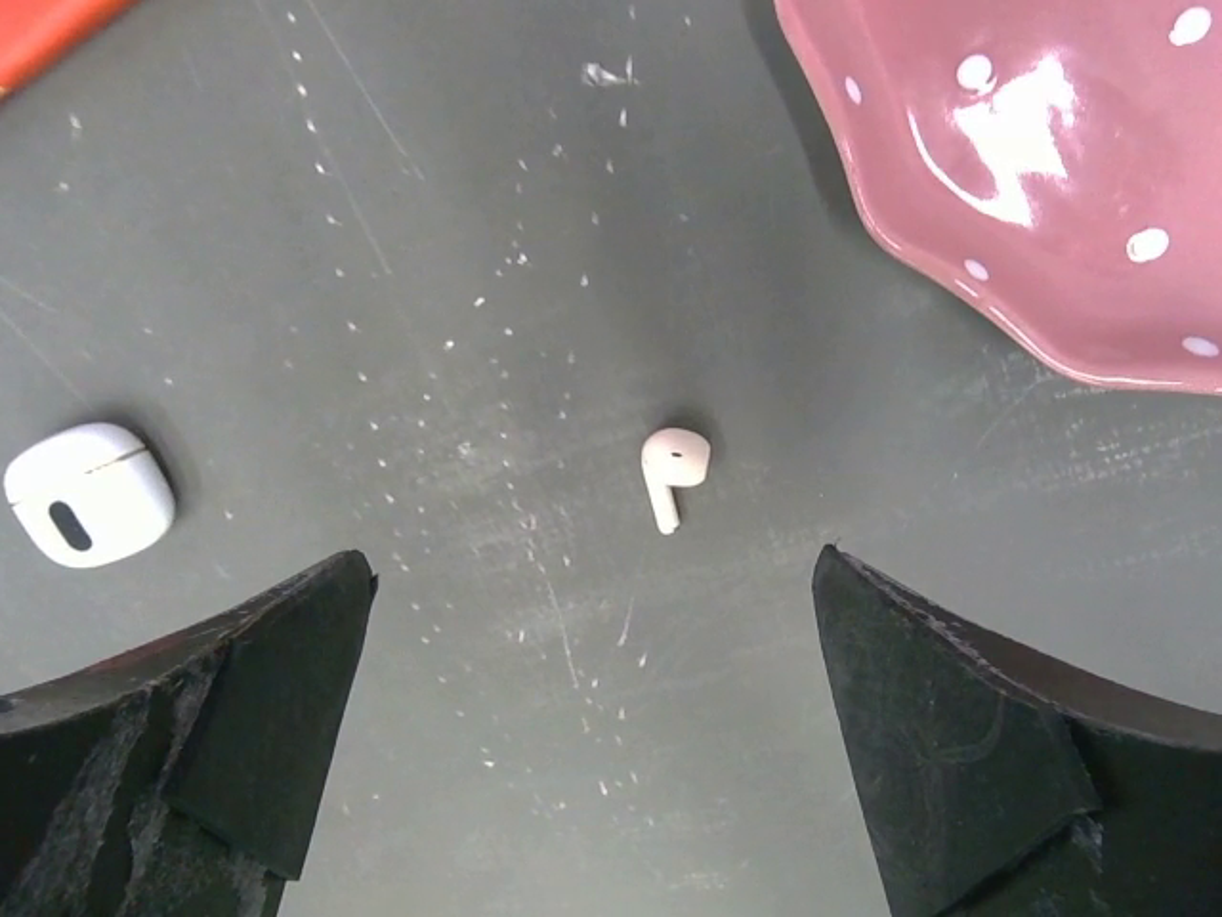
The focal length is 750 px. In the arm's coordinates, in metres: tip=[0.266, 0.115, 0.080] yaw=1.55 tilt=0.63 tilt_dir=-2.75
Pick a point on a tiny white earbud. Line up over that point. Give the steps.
Tiny white earbud: pixel (676, 453)
Spot straight below the gripper: (651, 482)
Gap right in the picture ~ 0.007 m
Gap up in the picture ~ 0.009 m
Picture right, in the arm's axes = (cos(yaw), sin(yaw)) = (cos(1.55), sin(1.55)) = (0.021, 1.000)
Picture up, in the arm's axes = (-sin(yaw), cos(yaw)) = (-1.000, 0.021)
Move = gap right * picture right + gap up * picture up = 0.007 * (0.021, 1.000) + 0.009 * (-1.000, 0.021) = (-0.009, 0.007) m
Target = tip + move = (0.266, 0.115) + (-0.009, 0.007) = (0.257, 0.122) m
Distance to move = sqrt((-0.009)**2 + 0.007**2) = 0.011 m
Lined up before moving (within 0.02 m)? 0.011 < 0.02, so yes
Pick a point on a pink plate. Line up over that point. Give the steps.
Pink plate: pixel (1028, 144)
Spot straight below the gripper: (651, 482)
Gap right in the picture ~ 0.078 m
Gap up in the picture ~ 0.083 m
Picture right, in the arm's axes = (cos(yaw), sin(yaw)) = (cos(1.55), sin(1.55)) = (0.021, 1.000)
Picture up, in the arm's axes = (-sin(yaw), cos(yaw)) = (-1.000, 0.021)
Move = gap right * picture right + gap up * picture up = 0.078 * (0.021, 1.000) + 0.083 * (-1.000, 0.021) = (-0.081, 0.080) m
Target = tip + move = (0.266, 0.115) + (-0.081, 0.080) = (0.185, 0.195) m
Distance to move = sqrt((-0.081)**2 + 0.080**2) = 0.114 m
Lined up before moving (within 0.02 m)? 0.114 >= 0.02, so no
